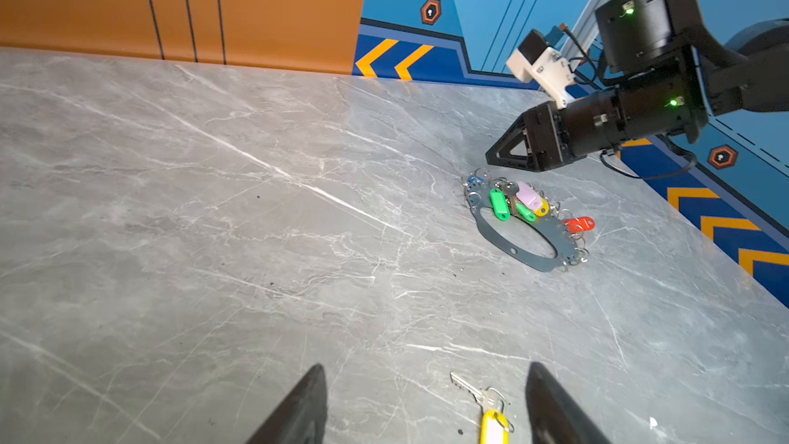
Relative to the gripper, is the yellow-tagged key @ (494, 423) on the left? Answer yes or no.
no

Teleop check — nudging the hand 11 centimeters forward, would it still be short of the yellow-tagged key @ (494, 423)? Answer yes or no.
no

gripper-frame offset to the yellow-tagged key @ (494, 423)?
right: 5.6 centimeters, down: 17.0 centimeters, forward: 8.5 centimeters

